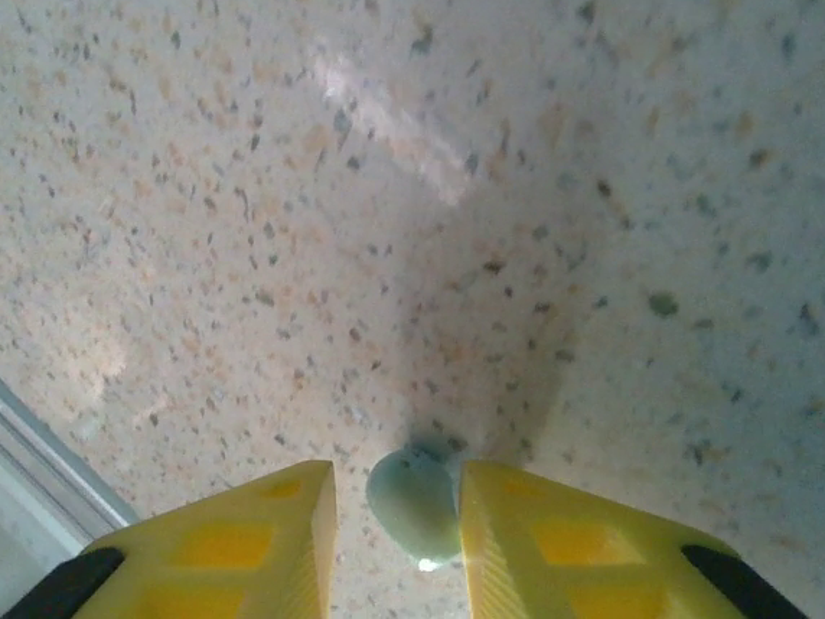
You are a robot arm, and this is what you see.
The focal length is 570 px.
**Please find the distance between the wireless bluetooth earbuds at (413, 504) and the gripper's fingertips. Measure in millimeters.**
6 mm.

